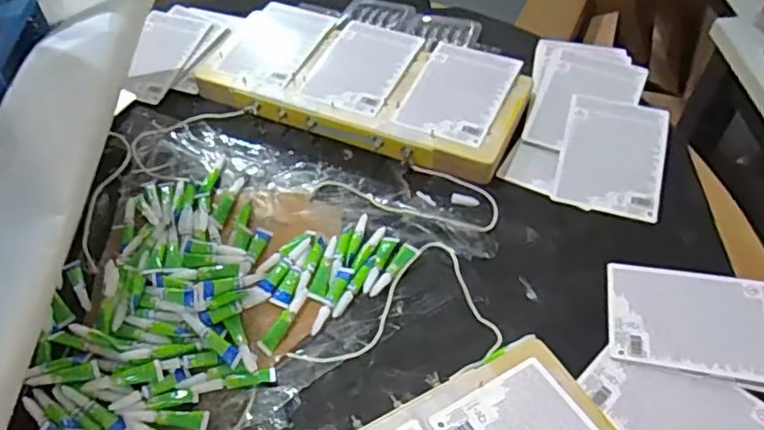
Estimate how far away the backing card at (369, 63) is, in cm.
80.7
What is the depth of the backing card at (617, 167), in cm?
72.2
